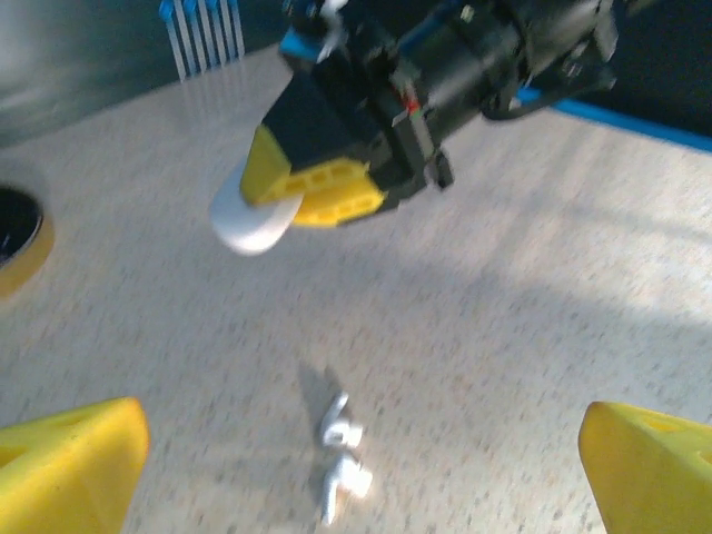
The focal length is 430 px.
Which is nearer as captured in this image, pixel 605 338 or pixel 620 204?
pixel 605 338

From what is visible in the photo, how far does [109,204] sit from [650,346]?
1.452 ft

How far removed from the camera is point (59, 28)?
446 mm

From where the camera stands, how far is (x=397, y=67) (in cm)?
19.0

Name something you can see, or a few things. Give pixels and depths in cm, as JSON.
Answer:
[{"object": "speckled tabletop", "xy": [534, 334], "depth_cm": 29.5}]

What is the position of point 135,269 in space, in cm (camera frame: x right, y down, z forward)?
(-16.7, 0.3, 32.6)

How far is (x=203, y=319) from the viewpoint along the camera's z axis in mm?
295

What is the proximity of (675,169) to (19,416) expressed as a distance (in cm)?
60.4

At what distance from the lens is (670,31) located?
0.497 metres

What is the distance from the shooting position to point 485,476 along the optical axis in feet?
0.745

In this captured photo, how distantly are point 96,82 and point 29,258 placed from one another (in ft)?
0.929

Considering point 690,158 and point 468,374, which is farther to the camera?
point 690,158

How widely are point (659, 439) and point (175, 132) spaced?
512 mm

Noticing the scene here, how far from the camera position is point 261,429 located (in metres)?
0.241

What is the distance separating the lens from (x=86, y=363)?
267mm

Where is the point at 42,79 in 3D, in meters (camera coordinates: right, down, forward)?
(-0.330, -0.197, 0.452)

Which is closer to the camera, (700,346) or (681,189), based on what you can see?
(700,346)

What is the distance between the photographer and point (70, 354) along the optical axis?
271 mm
